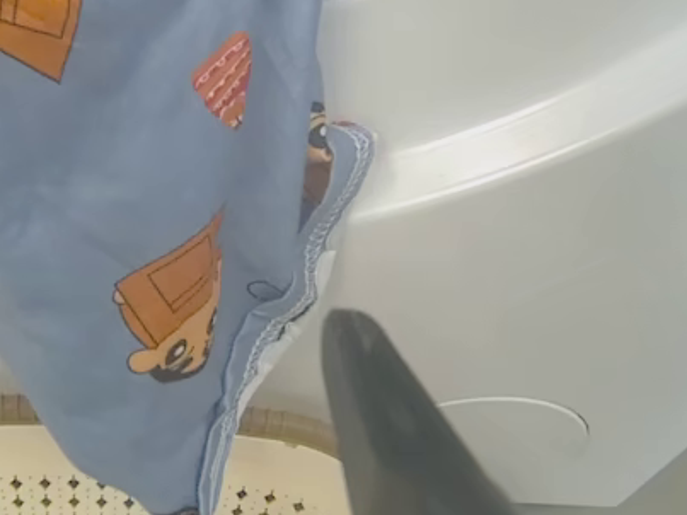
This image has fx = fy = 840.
- Let me know the depth of pixel (213, 428). In centimeters, please. Roughly is fine. Leave out the unit.
= 27
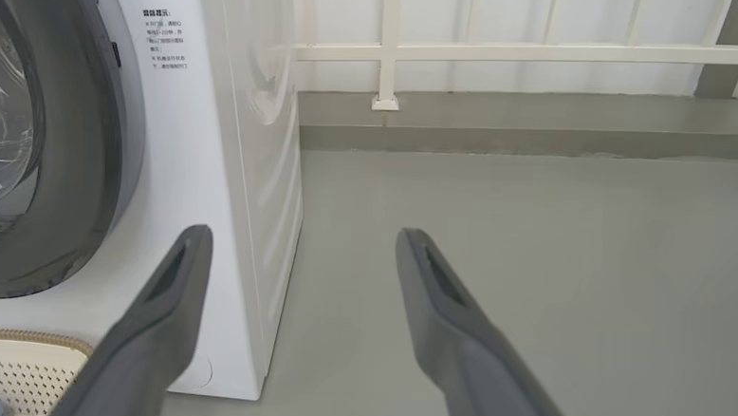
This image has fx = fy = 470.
- Let me know the depth of pixel (326, 89). In centimeters, please. Roughly is fine. Leave out the unit.
= 128
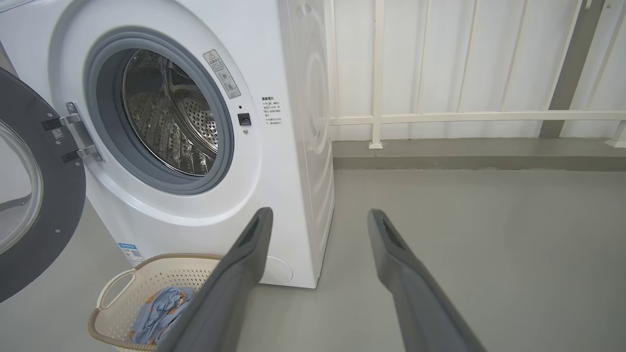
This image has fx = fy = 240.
- Let me know the depth of pixel (481, 182). In centimeters, please. Roughly is fine. Leave out the unit.
= 99
